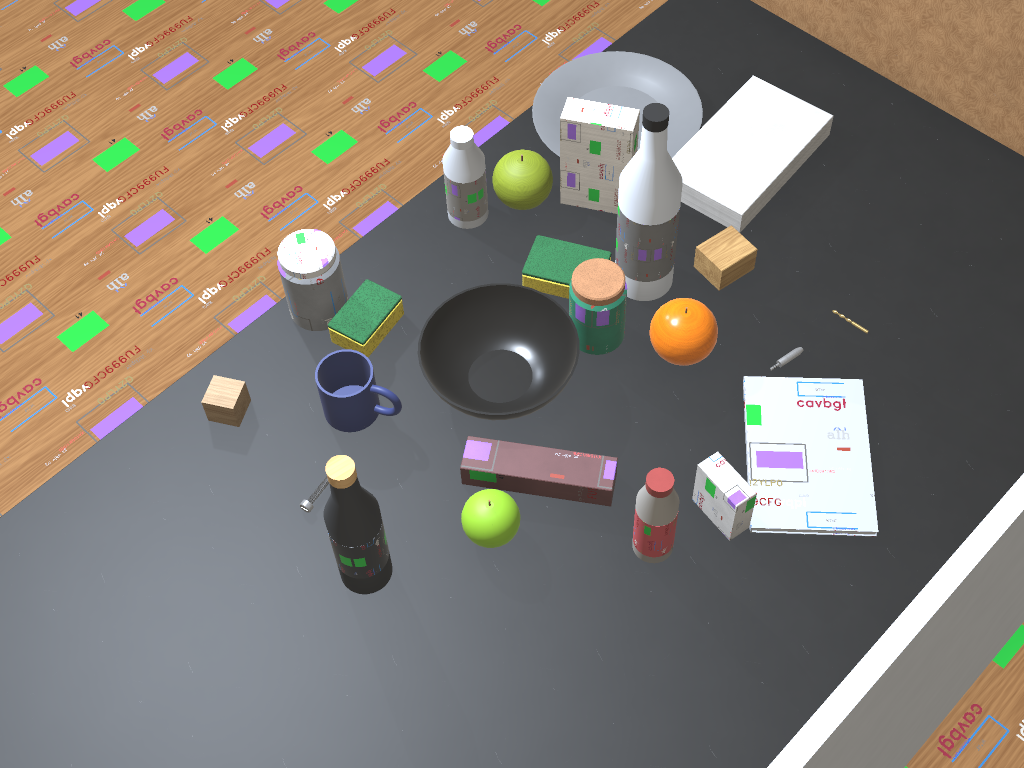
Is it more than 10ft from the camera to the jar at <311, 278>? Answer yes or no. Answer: No.
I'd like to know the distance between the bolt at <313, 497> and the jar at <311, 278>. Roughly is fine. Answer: Between the bolt at <313, 497> and the jar at <311, 278>, the distance is 1ft.
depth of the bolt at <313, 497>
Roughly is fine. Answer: The estimated depth of the bolt at <313, 497> from the camera is 5ft.
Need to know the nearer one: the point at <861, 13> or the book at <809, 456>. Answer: Of the two, the point at <861, 13> and the book at <809, 456>, the one nearest the camera is the book at <809, 456>.
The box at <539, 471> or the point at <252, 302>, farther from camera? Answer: Of the box at <539, 471> and the point at <252, 302>, the more distant from the viewpoint is the point at <252, 302>.
